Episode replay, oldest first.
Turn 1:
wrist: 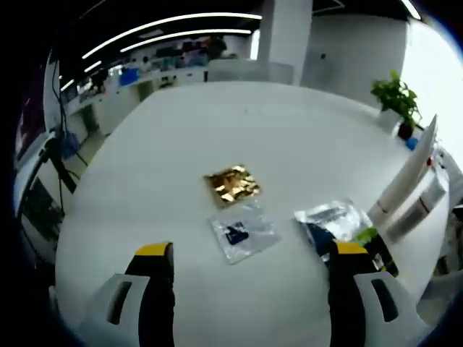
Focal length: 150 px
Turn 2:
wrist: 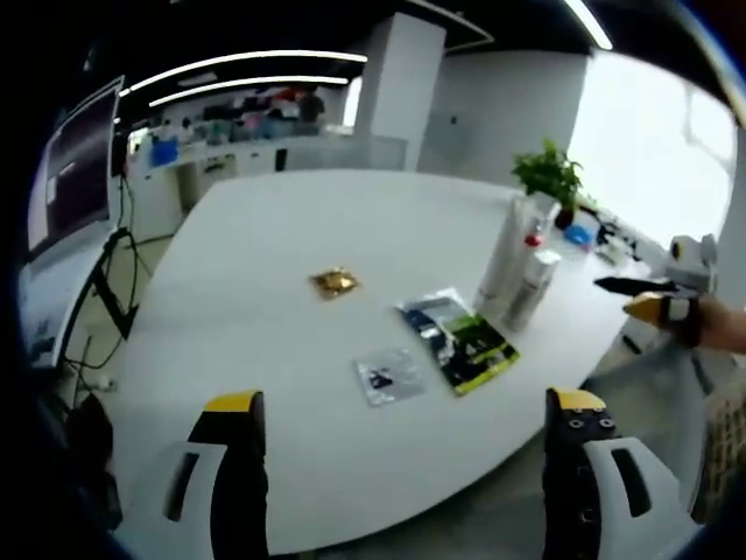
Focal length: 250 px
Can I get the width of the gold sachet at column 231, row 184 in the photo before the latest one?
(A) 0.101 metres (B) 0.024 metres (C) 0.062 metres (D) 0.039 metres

C

